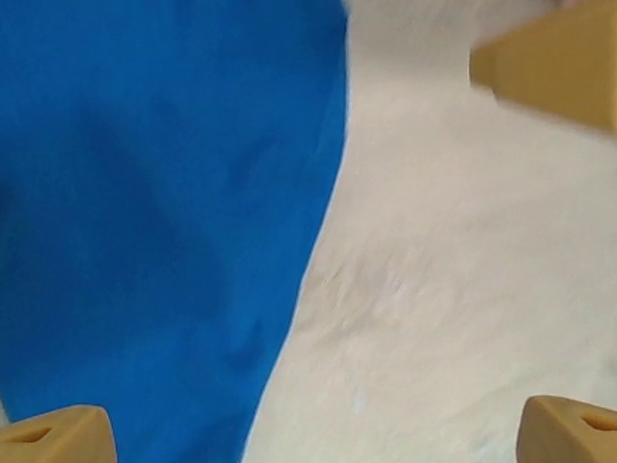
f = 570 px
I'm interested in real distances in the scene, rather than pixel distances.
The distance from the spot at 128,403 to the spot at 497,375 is 204 mm.
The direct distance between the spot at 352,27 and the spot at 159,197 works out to 177 mm.
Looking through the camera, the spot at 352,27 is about 318 mm away.
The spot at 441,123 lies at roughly 339 mm from the camera.
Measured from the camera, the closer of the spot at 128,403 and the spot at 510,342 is the spot at 128,403.
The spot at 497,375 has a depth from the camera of 314 mm.
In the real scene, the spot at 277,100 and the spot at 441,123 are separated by 150 mm, point to point.
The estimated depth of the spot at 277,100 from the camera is 220 mm.
